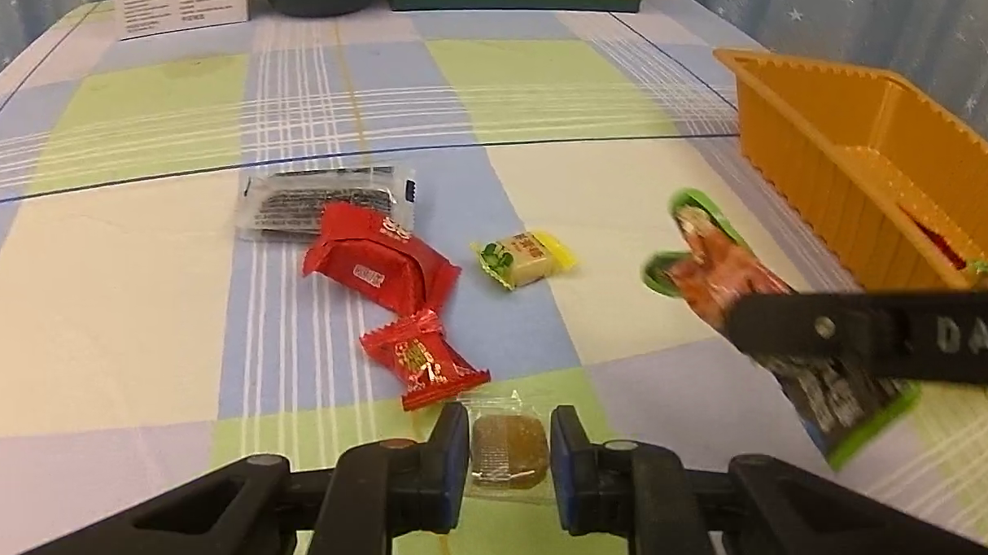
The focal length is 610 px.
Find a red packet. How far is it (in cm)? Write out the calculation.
Location: (363, 249)
Edges: (321, 234), (451, 288)
Apparent size = sqrt((451 - 321)^2 + (288 - 234)^2) = 141 px
Physical size: about 6.1 cm
Distance = focal length * physical size / apparent size = 610 * 6.1 / 141 = 26.4 cm
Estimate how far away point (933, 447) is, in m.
0.227
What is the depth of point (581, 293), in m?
0.281
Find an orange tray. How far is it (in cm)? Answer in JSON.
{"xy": [860, 175], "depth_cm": 27.5}
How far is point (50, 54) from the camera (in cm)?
43.2
